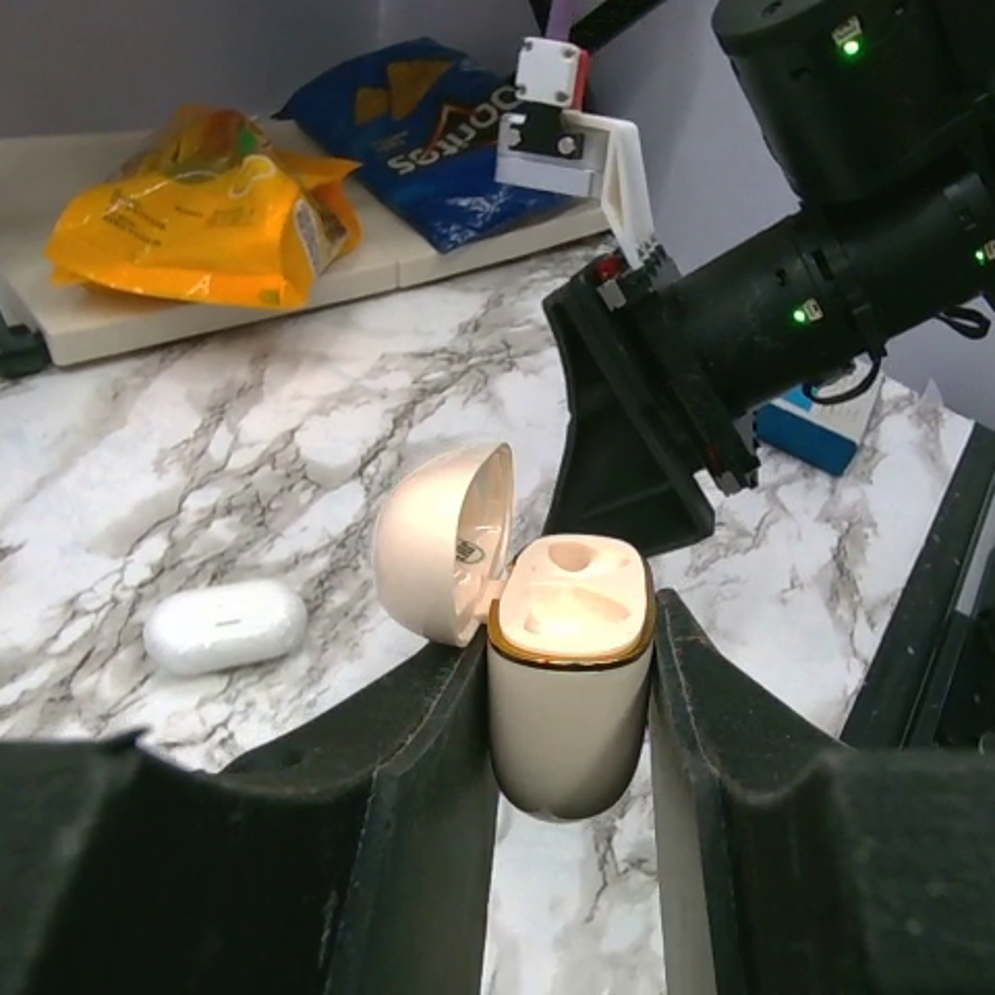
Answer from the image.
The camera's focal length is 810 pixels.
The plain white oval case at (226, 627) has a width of 3.7 cm.
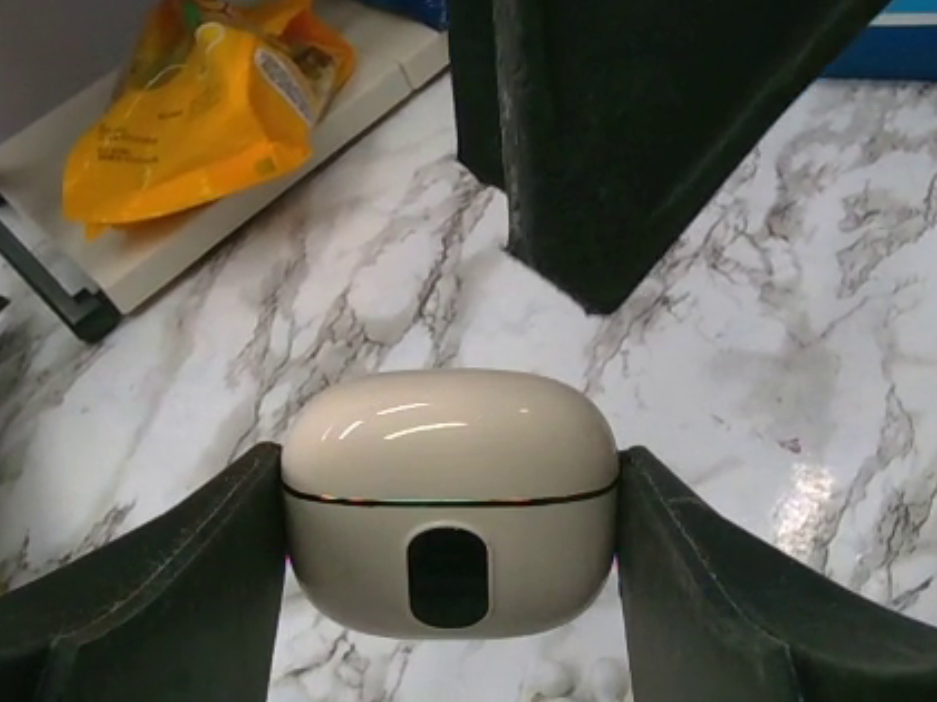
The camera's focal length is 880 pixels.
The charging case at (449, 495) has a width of 5.0 cm.
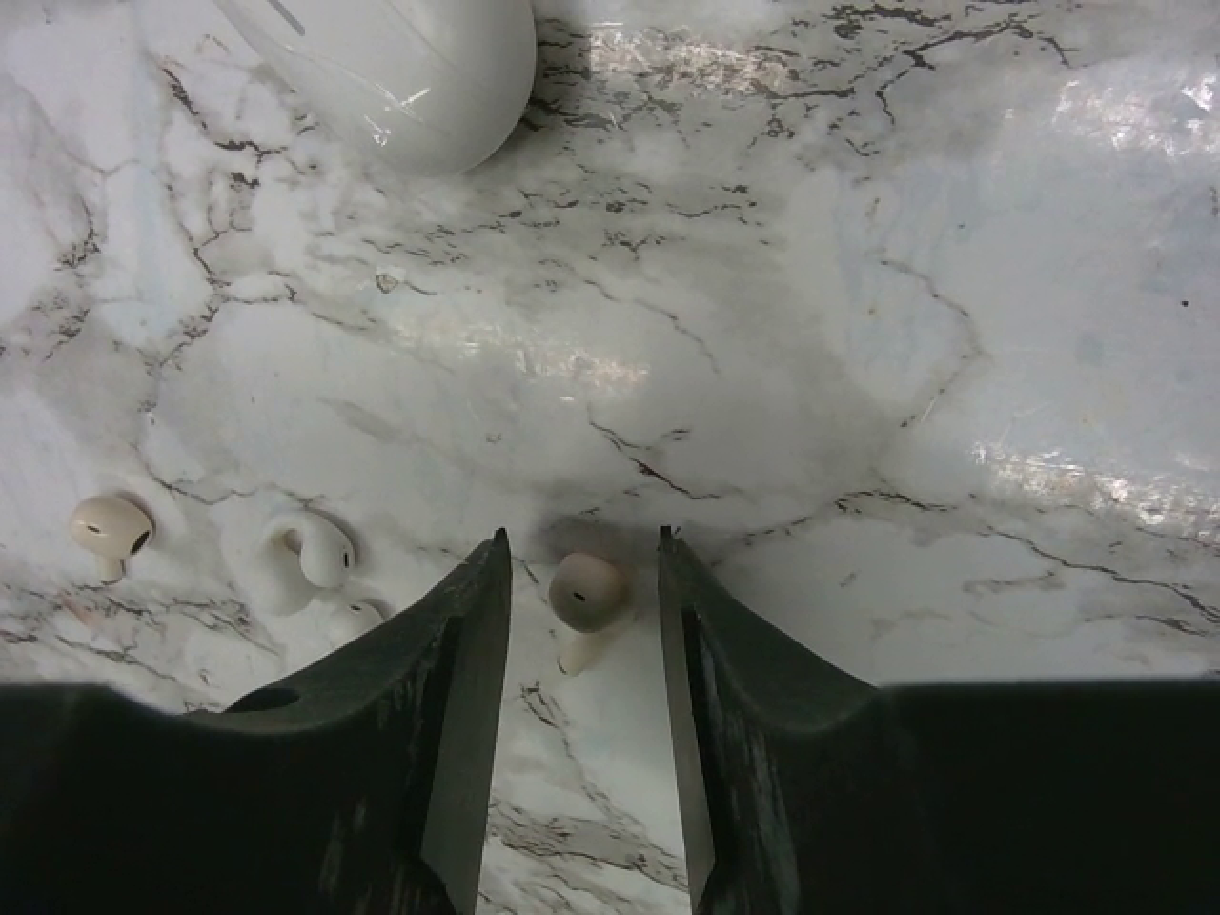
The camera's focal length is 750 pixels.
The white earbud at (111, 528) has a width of 1.8 cm.
